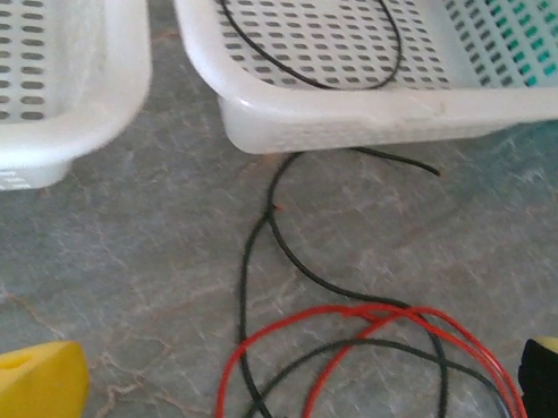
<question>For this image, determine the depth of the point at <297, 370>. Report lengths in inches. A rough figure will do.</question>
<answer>9 in</answer>
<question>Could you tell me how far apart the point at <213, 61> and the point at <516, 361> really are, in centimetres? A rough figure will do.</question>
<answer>25 cm</answer>
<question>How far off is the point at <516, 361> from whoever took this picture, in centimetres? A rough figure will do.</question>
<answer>27 cm</answer>
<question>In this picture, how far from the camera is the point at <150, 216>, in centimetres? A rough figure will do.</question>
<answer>24 cm</answer>
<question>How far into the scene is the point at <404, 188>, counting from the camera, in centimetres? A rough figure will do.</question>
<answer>29 cm</answer>
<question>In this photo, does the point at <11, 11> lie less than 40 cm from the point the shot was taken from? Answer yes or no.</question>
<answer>yes</answer>
